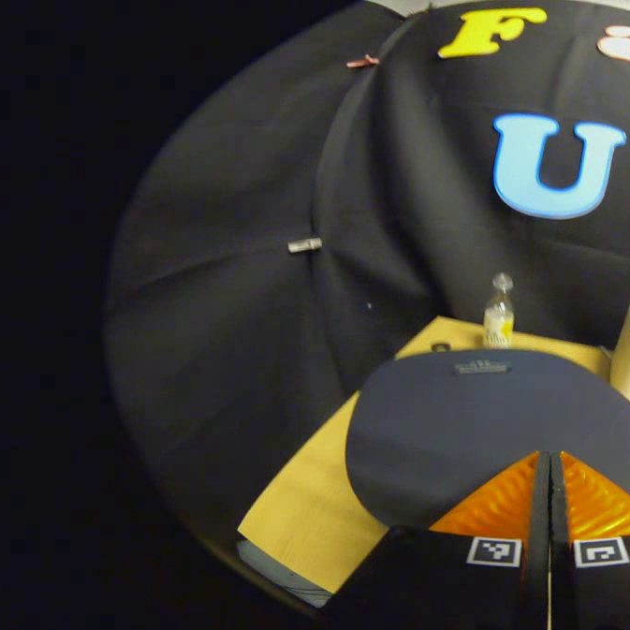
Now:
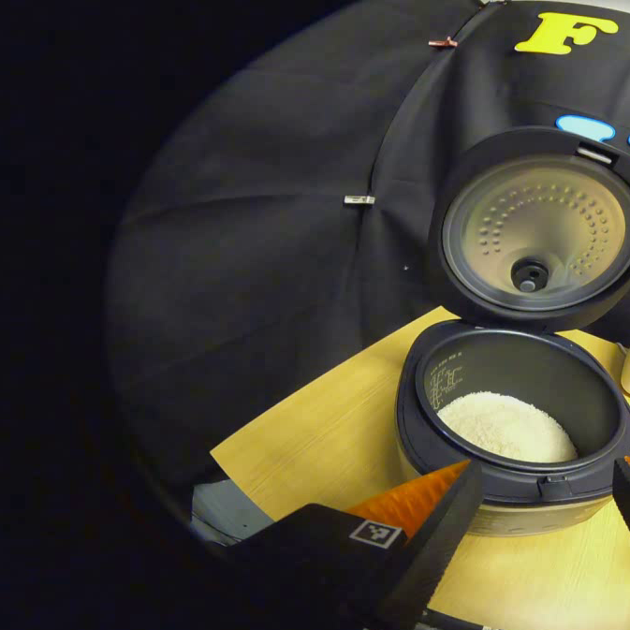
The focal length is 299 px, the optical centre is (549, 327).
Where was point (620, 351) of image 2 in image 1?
[604, 356]
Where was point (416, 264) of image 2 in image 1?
[379, 299]
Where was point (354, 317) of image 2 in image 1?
[330, 367]
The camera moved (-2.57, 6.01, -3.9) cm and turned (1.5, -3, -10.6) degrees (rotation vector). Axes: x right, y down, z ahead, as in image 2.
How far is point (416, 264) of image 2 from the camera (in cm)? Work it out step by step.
In image 1: (379, 299)
Lens distortion: too large to triangulate
Estimated depth ≈ 82.5 cm
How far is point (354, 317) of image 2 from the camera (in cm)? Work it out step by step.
In image 1: (330, 367)
Lens distortion: too large to triangulate
Estimated depth ≈ 83.5 cm
